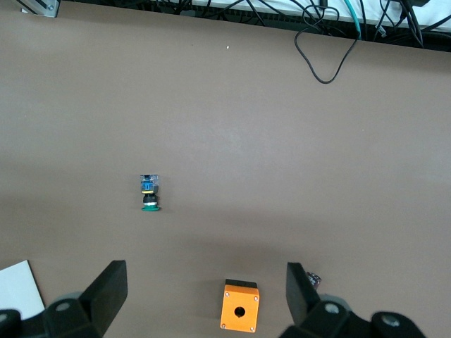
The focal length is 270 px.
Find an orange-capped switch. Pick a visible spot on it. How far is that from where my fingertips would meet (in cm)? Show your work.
Where the fingertips would meet: pixel (209, 269), depth ~ 16.4 cm
Orange-capped switch: pixel (242, 296), depth ~ 55.3 cm
Forward = object depth - fingertip depth = 55.3 - 16.4 = 38.9 cm
Right of the fingertips ~ 4.1 cm
Down from the fingertips ~ 19.7 cm
Total distance = sqrt(forward**2 + right**2 + down**2) = sqrt(38.9**2 + 4.1**2 + 19.7**2) = 43.8 cm
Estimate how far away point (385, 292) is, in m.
0.605
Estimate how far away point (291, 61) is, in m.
0.606
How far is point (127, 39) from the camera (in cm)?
61.5
